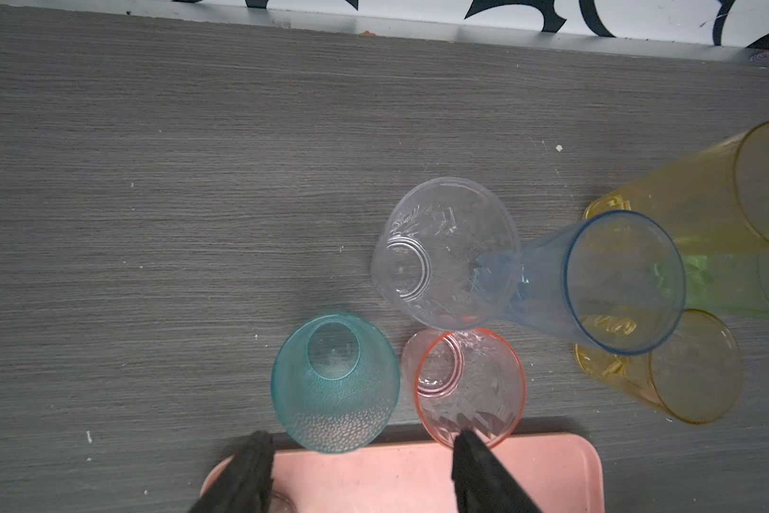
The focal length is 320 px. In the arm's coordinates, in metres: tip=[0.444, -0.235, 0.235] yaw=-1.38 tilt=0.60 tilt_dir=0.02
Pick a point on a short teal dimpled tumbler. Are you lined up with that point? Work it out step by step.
Short teal dimpled tumbler: at (335, 385)
Going straight down, the gripper lands at: (338, 379)
Offset right in the image ≈ -0.003 m
Offset up in the image ≈ -0.004 m
Image right, in the arm's axes = (cos(yaw), sin(yaw)) = (cos(-1.38), sin(-1.38)) = (0.190, -0.982)
Image up, in the arm's axes = (-sin(yaw), cos(yaw)) = (0.982, 0.190)
Move = offset right × image right + offset up × image up = -0.003 × (0.190, -0.982) + (-0.004) × (0.982, 0.190) = (-0.004, 0.002) m
Target = tip + move = (0.444, -0.235) + (-0.004, 0.002) = (0.440, -0.233) m
Distance to move = √((-0.004)² + 0.002²) = 0.004 m
Lined up (within 0.02 m)? 0.004 < 0.02, so yes
